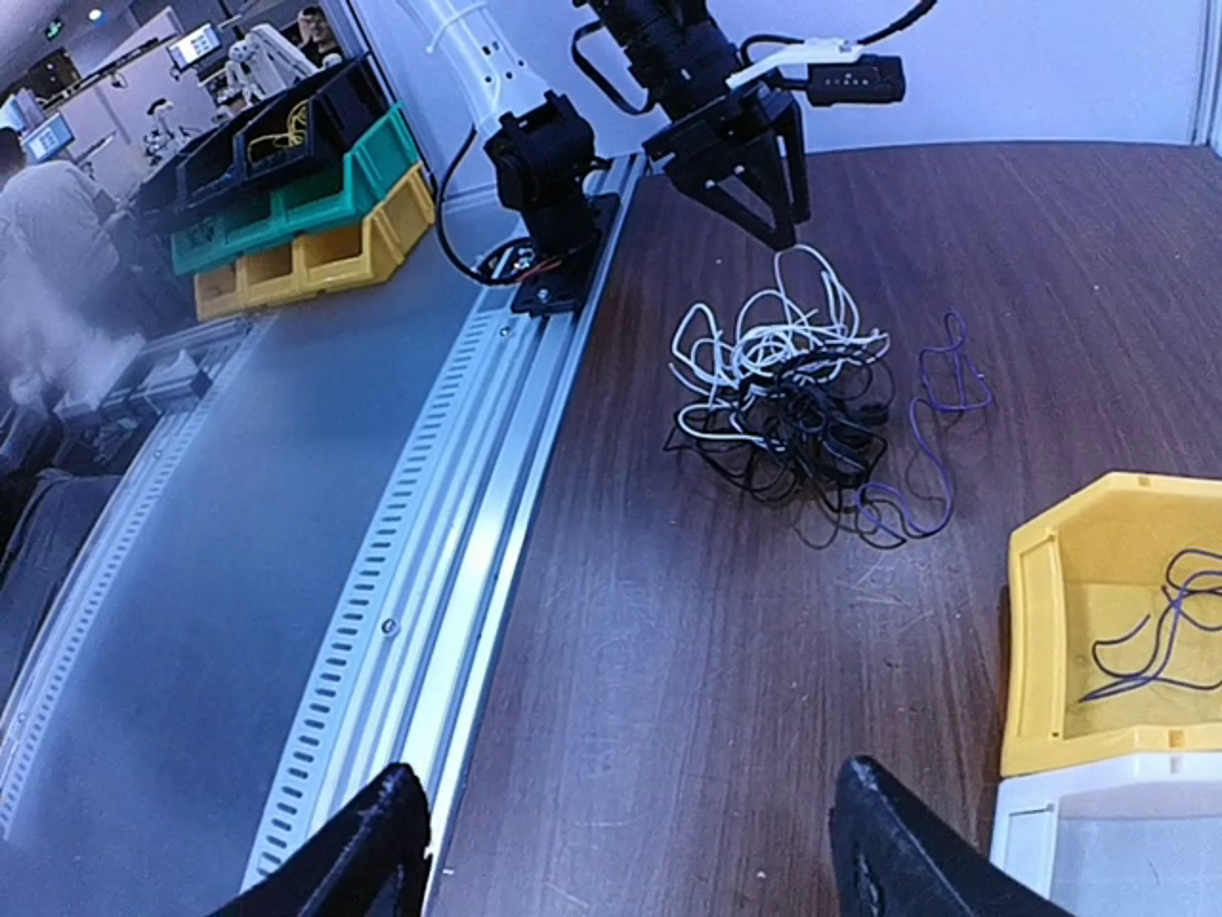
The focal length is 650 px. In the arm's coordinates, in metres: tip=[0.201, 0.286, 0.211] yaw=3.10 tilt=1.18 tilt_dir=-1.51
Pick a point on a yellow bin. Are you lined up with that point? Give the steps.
Yellow bin: at (1089, 562)
Where the gripper would land, going straight down: (743, 889)
Gap right in the image ≈ 0.189 m
Gap up in the image ≈ 0.113 m
Image right, in the arm's axes = (cos(yaw), sin(yaw)) = (cos(3.10), sin(3.10)) = (-0.999, 0.042)
Image up, in the arm's axes = (-sin(yaw), cos(yaw)) = (-0.042, -0.999)
Move = gap right * image right + gap up * image up = 0.189 * (-0.999, 0.042) + 0.113 * (-0.042, -0.999) = (-0.194, -0.105) m
Target = tip + move = (0.201, 0.286) + (-0.194, -0.105) = (0.007, 0.181) m
Distance to move = sqrt((-0.194)^2 + (-0.105)^2) = 0.221 m
Lined up (within 0.02 m)? 0.221 >= 0.02, so no
